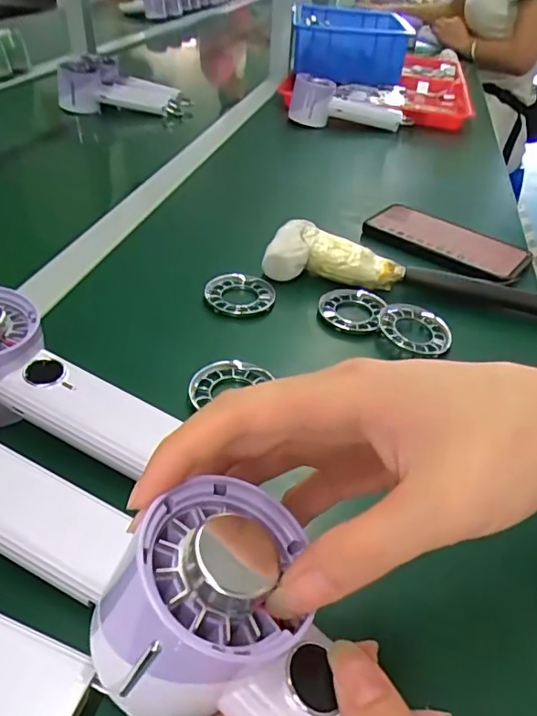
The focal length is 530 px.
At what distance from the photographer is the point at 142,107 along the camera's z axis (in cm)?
83.4

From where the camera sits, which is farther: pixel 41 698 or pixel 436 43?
pixel 436 43

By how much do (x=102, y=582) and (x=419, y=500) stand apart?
14.3 centimetres

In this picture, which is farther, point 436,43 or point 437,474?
point 436,43

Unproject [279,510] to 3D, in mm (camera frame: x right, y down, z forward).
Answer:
(4, 56, 195)

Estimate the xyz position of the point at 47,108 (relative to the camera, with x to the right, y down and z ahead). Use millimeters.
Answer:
(-344, -389, 828)

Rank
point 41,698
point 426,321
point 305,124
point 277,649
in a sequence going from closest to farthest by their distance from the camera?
point 277,649 < point 41,698 < point 426,321 < point 305,124

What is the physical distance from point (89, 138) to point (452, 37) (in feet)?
4.33

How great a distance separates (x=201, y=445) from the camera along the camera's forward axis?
0.17 metres

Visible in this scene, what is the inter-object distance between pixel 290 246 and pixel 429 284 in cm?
12.4

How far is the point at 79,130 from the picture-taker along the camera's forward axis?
858 mm

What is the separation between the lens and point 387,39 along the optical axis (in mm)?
920

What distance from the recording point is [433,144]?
2.754 ft

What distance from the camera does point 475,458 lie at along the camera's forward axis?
16.6 centimetres

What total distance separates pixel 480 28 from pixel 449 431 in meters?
1.67

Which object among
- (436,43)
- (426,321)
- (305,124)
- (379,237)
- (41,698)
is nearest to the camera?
(41,698)

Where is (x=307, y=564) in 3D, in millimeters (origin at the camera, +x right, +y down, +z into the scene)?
(12, 65, 166)

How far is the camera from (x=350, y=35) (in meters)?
0.87

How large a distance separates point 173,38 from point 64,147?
3.169 ft

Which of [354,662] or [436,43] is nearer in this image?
[354,662]

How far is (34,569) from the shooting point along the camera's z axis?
0.769 feet

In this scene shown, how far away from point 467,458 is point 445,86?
1080mm

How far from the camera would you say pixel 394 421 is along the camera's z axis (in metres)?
0.17
